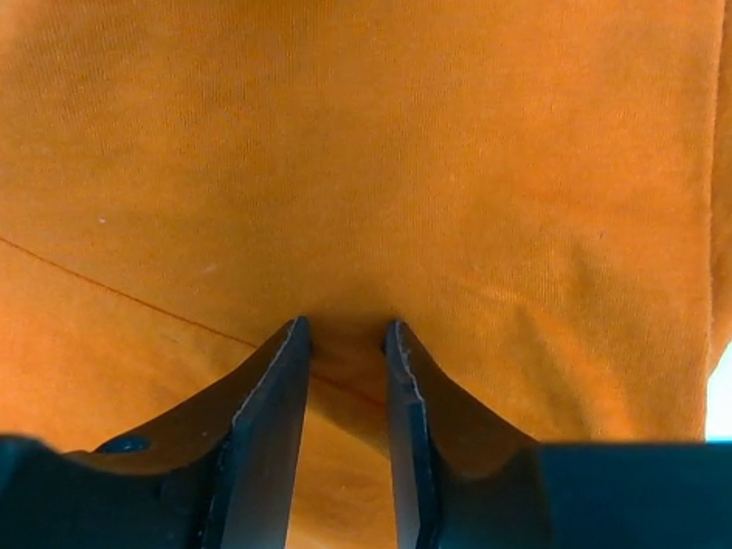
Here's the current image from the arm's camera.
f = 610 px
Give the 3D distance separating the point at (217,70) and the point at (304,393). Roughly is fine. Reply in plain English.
roughly 3 inches
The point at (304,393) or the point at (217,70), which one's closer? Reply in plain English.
The point at (217,70) is closest.
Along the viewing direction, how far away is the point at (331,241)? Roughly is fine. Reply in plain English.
5 inches from the camera.
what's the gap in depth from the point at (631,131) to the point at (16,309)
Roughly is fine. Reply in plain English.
The point at (16,309) is 1 inch farther back.
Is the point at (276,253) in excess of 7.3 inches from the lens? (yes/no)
no
